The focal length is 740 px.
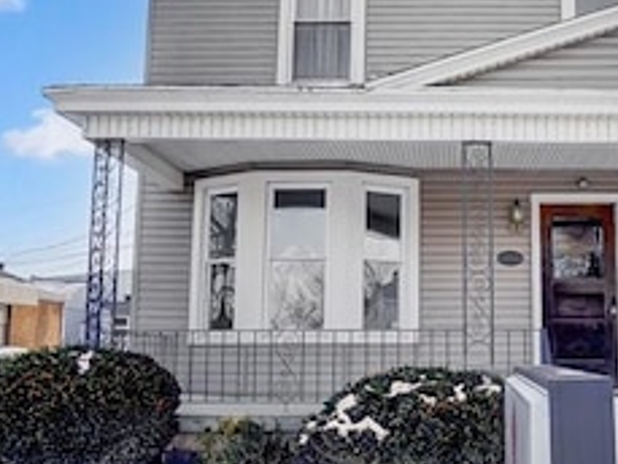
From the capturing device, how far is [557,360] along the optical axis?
27.1 feet

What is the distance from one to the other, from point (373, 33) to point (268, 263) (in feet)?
10.3

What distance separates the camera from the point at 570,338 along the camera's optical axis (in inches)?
320

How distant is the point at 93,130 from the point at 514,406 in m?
5.00

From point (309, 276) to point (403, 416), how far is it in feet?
9.37

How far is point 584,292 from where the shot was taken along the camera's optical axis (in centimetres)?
813

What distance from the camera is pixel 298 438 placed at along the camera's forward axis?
21.6 ft

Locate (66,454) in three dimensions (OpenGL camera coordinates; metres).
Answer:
(-1.84, -1.77, -6.25)

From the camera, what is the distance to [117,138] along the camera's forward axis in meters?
7.45

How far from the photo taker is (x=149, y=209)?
923 cm

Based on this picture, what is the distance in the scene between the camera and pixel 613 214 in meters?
8.12

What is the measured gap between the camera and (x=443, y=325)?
827 cm

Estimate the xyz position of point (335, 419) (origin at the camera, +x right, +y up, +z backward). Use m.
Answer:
(0.26, -1.53, -5.99)

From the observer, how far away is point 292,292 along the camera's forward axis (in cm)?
831

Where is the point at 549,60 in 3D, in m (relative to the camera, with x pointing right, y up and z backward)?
(2.40, 1.70, -7.03)

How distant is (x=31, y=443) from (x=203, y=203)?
3368mm
